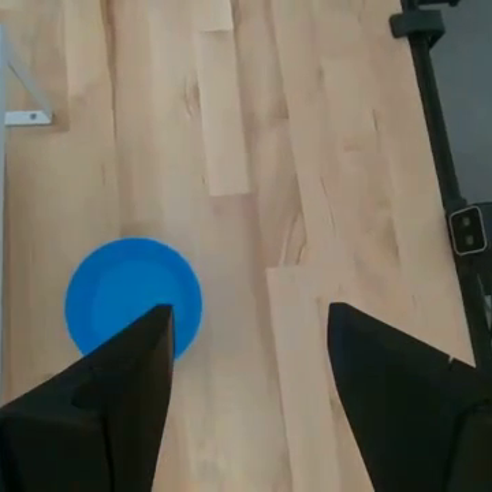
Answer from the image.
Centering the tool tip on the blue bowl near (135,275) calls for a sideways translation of 0.088 metres left.
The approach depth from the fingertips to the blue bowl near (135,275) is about 0.303 metres.
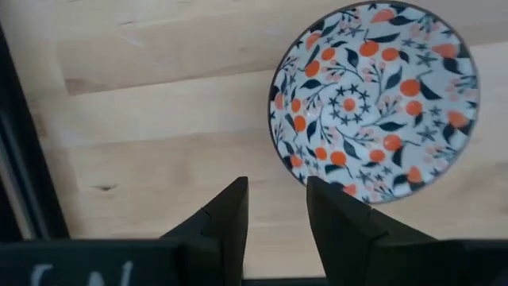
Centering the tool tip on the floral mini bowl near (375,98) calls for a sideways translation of 0.079 metres right.
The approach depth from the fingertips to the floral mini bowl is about 0.096 metres.
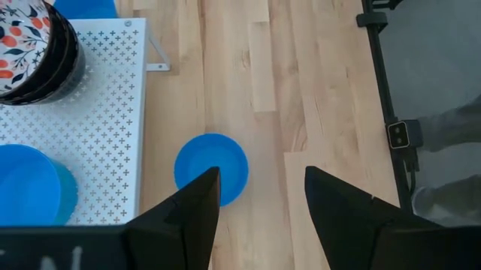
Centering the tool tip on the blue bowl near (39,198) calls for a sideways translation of 0.260 metres left.
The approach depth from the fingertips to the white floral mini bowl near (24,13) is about 0.209 metres.
